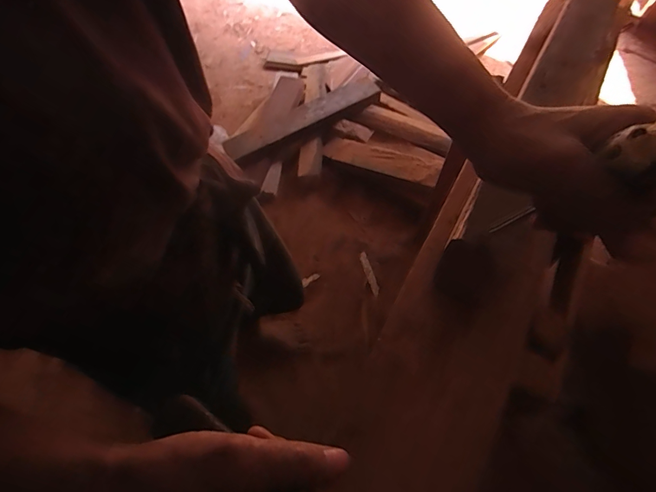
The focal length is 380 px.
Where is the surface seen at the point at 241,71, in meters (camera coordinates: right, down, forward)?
(-0.419, -0.852, 1.834)

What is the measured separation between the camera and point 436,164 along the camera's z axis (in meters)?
1.28

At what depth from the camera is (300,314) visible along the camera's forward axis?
4.117 ft

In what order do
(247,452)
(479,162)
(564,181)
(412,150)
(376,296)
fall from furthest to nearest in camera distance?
(412,150), (376,296), (479,162), (564,181), (247,452)

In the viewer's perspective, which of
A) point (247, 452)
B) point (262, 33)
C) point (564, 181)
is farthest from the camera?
point (262, 33)

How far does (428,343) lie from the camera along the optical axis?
0.43 m

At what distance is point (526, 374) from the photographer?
448 millimetres

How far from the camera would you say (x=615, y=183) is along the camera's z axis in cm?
20.1

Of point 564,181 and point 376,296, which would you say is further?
point 376,296

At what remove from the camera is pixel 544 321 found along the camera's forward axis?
47.7 centimetres

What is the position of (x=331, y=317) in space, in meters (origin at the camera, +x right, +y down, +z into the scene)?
(0.013, 0.236, 1.245)

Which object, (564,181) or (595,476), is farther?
(595,476)

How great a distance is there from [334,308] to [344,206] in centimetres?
39.0

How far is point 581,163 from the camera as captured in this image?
0.21m

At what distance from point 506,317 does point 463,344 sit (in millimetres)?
69

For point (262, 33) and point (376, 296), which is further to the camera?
point (262, 33)

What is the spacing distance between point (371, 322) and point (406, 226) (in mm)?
355

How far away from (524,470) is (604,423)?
0.21m

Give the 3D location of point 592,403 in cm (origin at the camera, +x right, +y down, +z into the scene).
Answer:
(59.3, 35.2, 84.0)

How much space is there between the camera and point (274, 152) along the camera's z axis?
1.47 metres

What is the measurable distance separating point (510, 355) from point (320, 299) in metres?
0.87

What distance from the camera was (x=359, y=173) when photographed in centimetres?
137.8

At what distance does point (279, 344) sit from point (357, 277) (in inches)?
13.19
